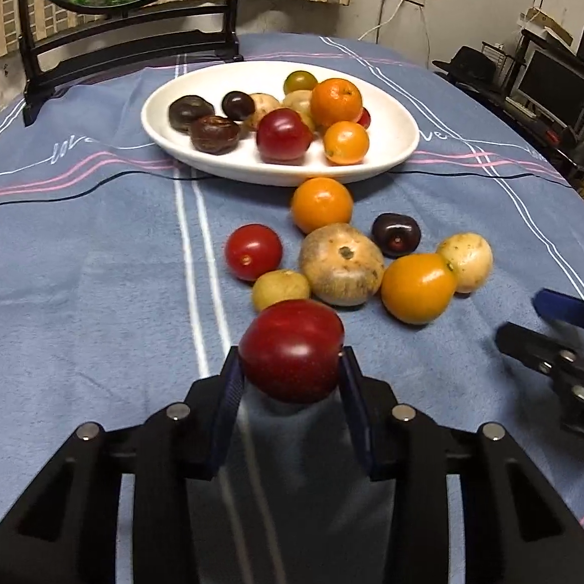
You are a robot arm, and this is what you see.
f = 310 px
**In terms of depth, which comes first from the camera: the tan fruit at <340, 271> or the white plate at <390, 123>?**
tan fruit

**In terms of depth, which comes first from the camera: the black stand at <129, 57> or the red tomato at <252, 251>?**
red tomato

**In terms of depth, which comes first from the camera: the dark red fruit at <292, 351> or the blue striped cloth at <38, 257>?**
dark red fruit

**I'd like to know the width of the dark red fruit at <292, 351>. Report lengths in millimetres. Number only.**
36

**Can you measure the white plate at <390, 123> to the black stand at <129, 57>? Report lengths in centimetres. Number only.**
41.3

